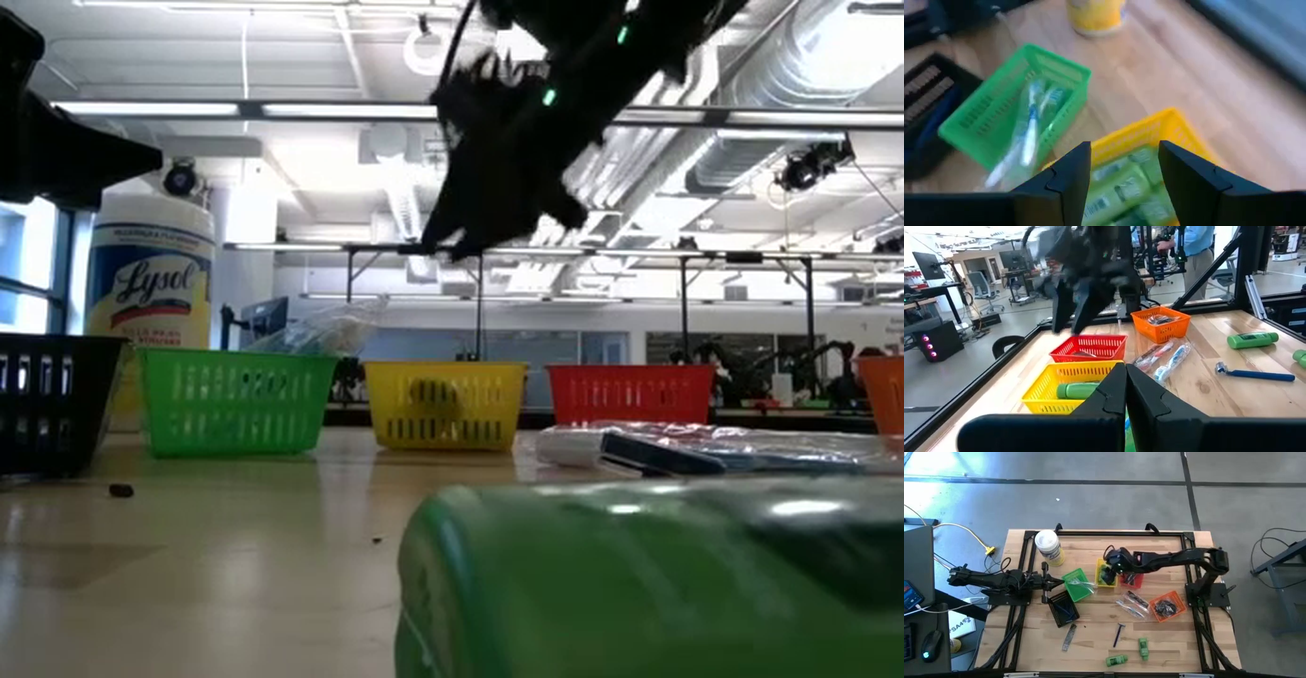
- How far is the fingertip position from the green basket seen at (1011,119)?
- About 0.221 m.
